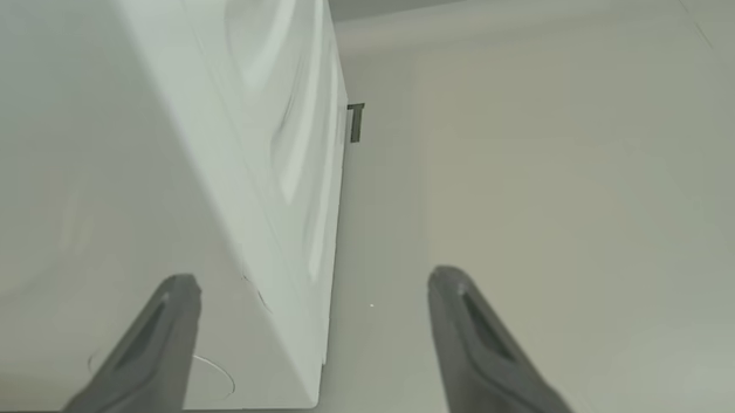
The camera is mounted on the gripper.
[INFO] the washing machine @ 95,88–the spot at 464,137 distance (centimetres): 50.8
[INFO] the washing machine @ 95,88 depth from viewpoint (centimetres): 22.9
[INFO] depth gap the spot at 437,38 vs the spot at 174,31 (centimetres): 60.1
